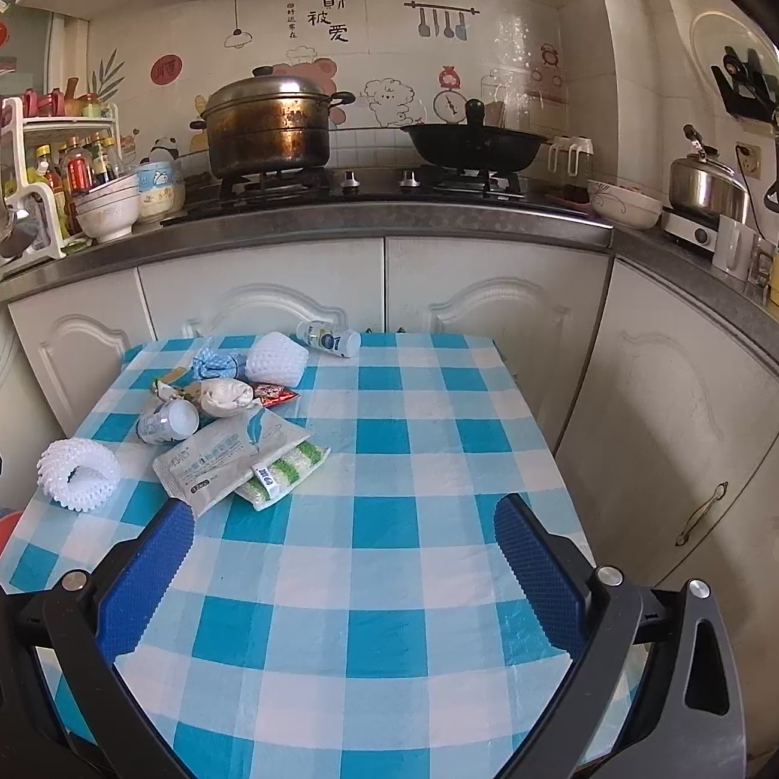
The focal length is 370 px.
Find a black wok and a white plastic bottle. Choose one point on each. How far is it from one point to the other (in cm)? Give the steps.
Black wok: at (462, 147), depth ≈ 55.0 cm
White plastic bottle: at (339, 342), depth ≈ 50.5 cm
Offset across the image ≈ 45.0 cm
Depth offset = 55.0 - 50.5 = 4.5 cm
Distance = √(offset across the image² + depth offset²) = √(45.0² + 4.5²) = 45.2 cm
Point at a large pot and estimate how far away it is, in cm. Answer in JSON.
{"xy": [262, 123], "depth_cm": 51.4}
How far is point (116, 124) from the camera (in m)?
0.630
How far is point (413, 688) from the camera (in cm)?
18.8
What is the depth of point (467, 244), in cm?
50.9
